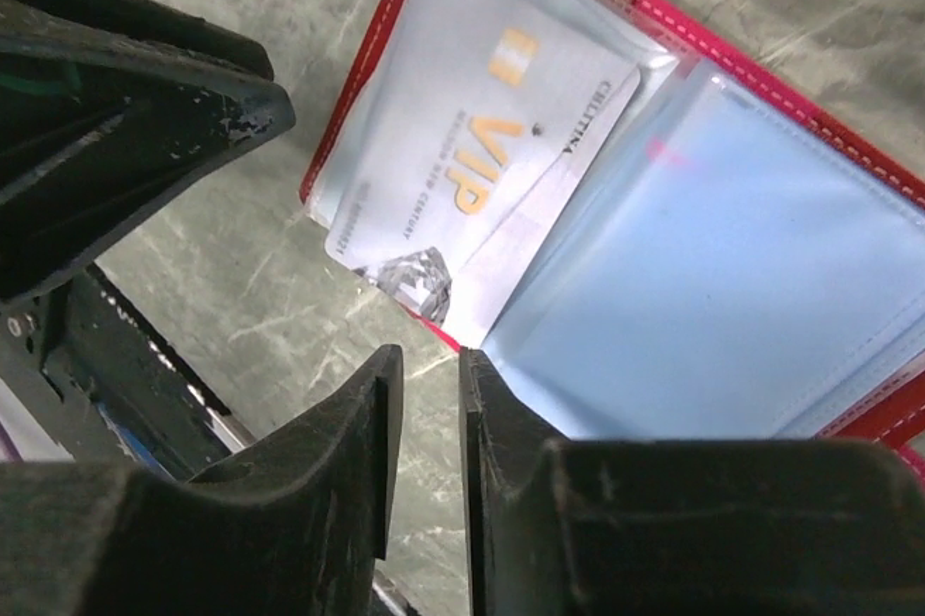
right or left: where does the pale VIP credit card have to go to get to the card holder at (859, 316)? right
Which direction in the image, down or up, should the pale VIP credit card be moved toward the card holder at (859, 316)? down
